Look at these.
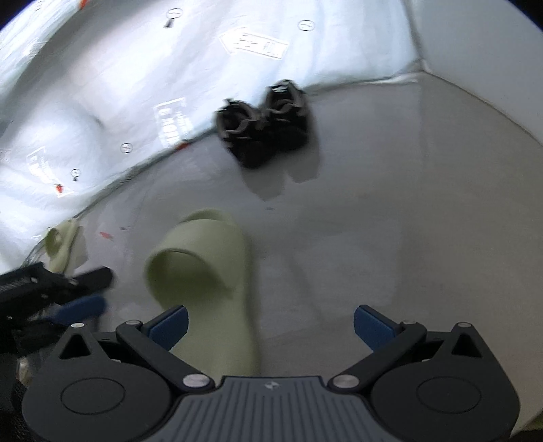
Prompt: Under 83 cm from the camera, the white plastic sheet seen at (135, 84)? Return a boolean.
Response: True

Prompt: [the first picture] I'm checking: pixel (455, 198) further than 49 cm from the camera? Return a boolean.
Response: False

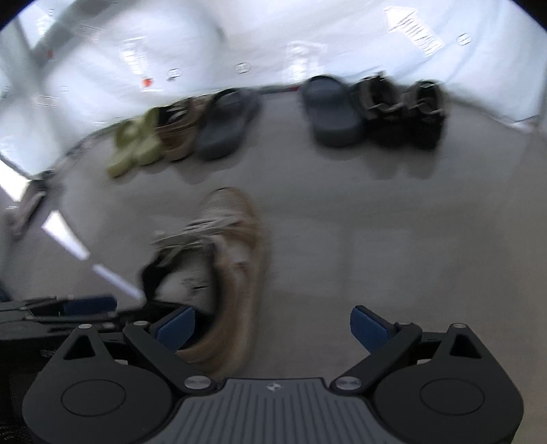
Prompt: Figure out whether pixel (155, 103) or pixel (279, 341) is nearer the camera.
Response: Pixel (279, 341) is the nearer one.

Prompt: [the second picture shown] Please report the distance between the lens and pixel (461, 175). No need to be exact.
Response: Its depth is about 32 cm.

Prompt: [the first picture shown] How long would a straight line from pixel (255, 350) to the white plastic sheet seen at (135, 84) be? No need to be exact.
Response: It's about 62 cm.

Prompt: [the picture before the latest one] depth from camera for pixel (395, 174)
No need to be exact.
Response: It's roughly 30 cm from the lens.

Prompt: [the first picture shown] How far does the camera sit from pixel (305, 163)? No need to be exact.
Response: The camera is 38 cm from pixel (305, 163).

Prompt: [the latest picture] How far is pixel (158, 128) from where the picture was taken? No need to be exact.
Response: Roughly 44 cm.

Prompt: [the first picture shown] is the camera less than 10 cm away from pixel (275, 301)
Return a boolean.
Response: False

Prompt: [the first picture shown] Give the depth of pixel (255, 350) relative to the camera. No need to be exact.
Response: The depth is 23 cm.

